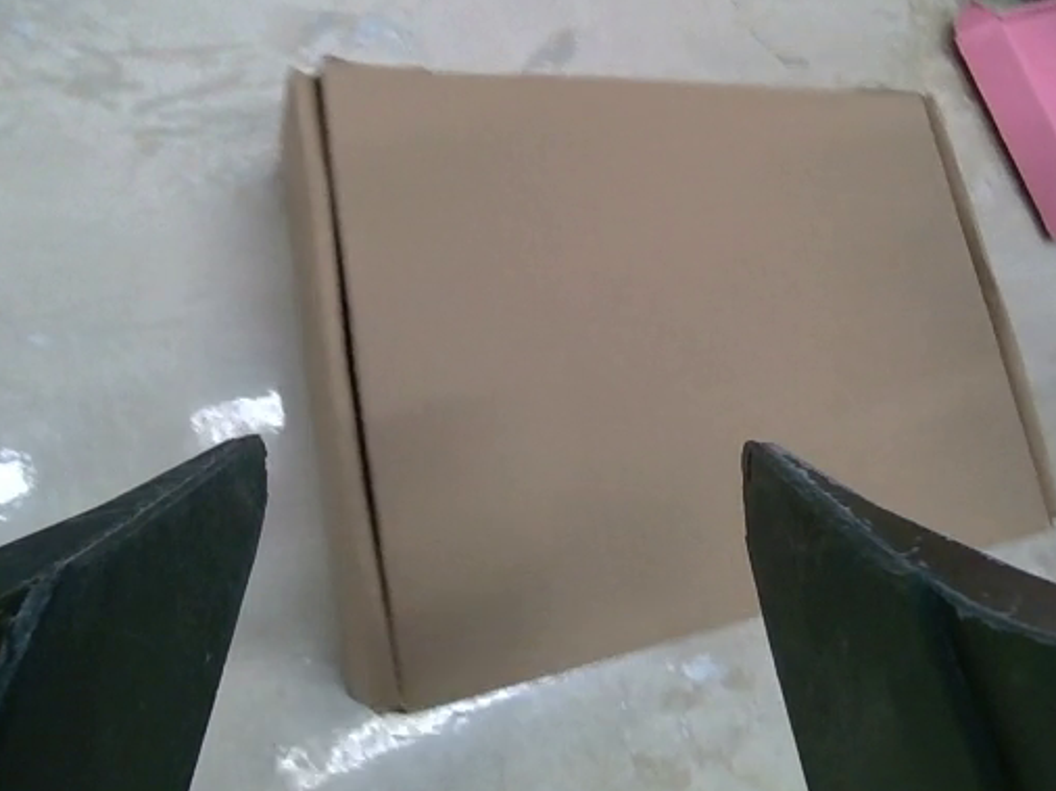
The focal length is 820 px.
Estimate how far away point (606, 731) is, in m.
0.284
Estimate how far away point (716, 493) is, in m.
0.252
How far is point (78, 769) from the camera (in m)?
0.088
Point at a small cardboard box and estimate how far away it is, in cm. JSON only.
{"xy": [577, 286], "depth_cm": 25.1}
